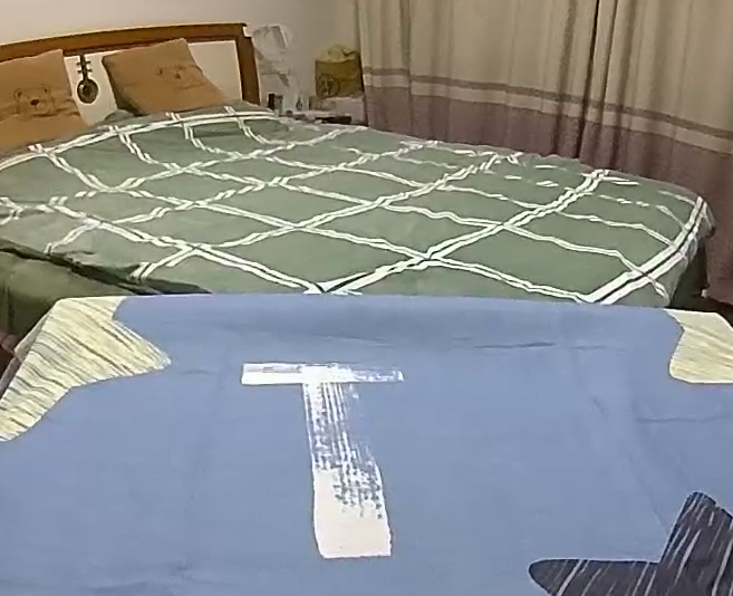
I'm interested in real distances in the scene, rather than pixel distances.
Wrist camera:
Input: Kindly provide the distance between the spot at (15, 451) and the spot at (696, 376).
Output: The distance of the spot at (15, 451) from the spot at (696, 376) is about 0.52 m.
Input: Kindly provide the distance between the spot at (89, 457) and the spot at (675, 73).
Output: The distance of the spot at (89, 457) from the spot at (675, 73) is about 3.02 m.
Input: Kindly provide the distance between the spot at (79, 224) and the spot at (281, 60).
Output: The distance of the spot at (79, 224) from the spot at (281, 60) is about 2.16 m.
Input: Pick the nearer of the spot at (89, 457) and the spot at (28, 98).
Output: Of the spot at (28, 98) and the spot at (89, 457), the one nearer the lens is the spot at (89, 457).
Input: Who is nearer to the camera, the spot at (696, 376) or the spot at (281, 60)?
Output: Out of the spot at (696, 376) and the spot at (281, 60), closest to the camera is the spot at (696, 376).
